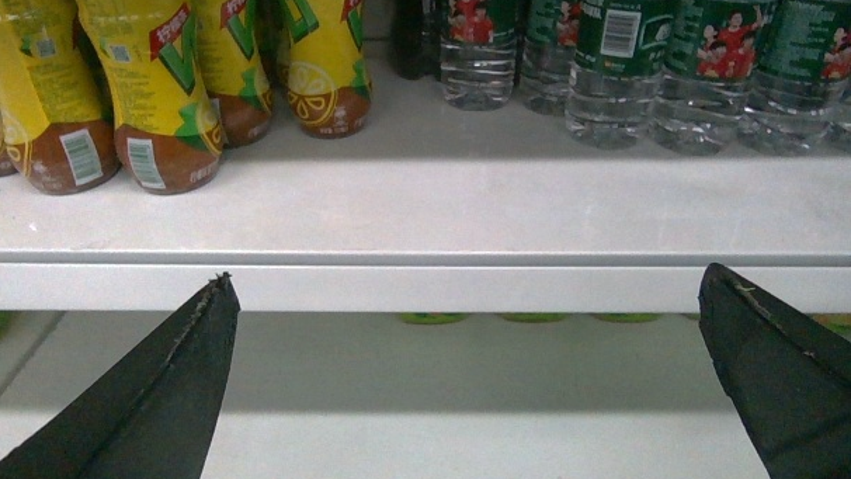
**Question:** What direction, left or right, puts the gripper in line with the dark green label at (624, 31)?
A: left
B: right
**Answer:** B

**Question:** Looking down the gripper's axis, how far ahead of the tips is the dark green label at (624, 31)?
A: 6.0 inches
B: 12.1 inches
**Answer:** B

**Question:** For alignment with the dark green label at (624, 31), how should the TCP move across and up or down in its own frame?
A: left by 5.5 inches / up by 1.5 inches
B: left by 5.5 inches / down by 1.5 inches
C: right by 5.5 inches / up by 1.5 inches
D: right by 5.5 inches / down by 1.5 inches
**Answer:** D

